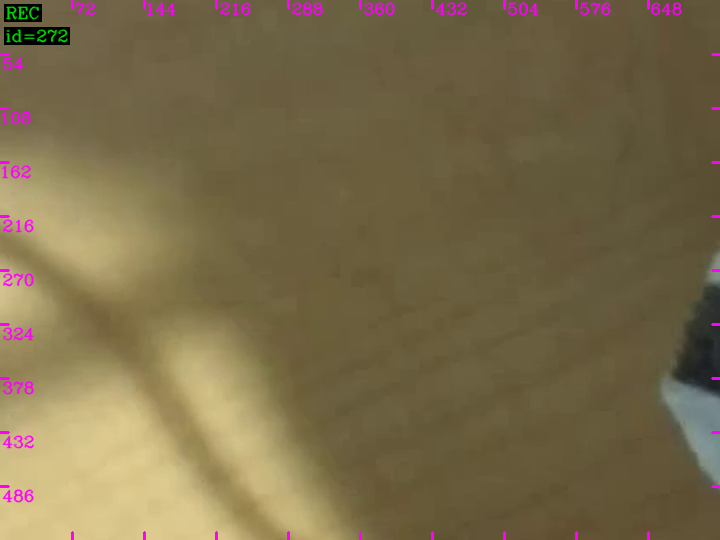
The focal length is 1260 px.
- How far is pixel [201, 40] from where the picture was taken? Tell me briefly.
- 0.203 m from the camera.
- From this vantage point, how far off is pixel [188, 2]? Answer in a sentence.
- It's about 0.202 m away.
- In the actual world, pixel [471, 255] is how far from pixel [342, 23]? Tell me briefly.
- ~0.039 m
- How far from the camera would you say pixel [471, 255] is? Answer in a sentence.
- Its depth is about 0.203 m.
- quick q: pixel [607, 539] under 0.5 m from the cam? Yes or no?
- yes
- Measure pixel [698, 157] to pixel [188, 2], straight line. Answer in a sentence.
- I get 0.079 m.
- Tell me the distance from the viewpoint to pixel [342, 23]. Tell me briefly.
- 0.196 m, roughly.
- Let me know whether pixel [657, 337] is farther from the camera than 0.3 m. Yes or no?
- no
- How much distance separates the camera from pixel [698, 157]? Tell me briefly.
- 0.187 m or so.
